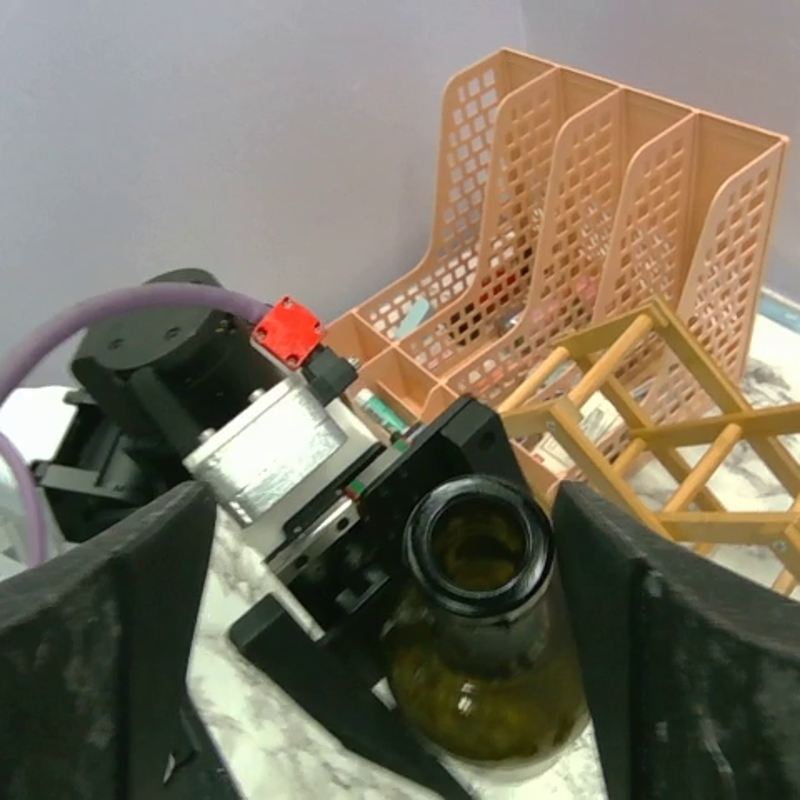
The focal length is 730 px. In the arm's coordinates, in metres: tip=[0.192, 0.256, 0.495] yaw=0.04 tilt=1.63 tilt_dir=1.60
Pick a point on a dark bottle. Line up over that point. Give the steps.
Dark bottle: at (464, 537)
Where the gripper would land: (407, 549)
Error right in the picture ≈ 0.012 m
Error up in the picture ≈ 0.006 m
Picture right, in the arm's axes = (cos(yaw), sin(yaw)) = (cos(0.04), sin(0.04)) = (0.999, 0.040)
Picture up, in the arm's axes = (-sin(yaw), cos(yaw)) = (-0.040, 0.999)
Move = error right · picture right + error up · picture up = 0.012 · (0.999, 0.040) + 0.006 · (-0.040, 0.999) = (0.012, 0.006) m
New position = tip + move = (0.192, 0.256) + (0.012, 0.006) = (0.204, 0.262) m
Length of the move = √(0.012² + 0.006²) = 0.013 m
Lined up already (within 0.02 m)? 0.013 < 0.02, so yes
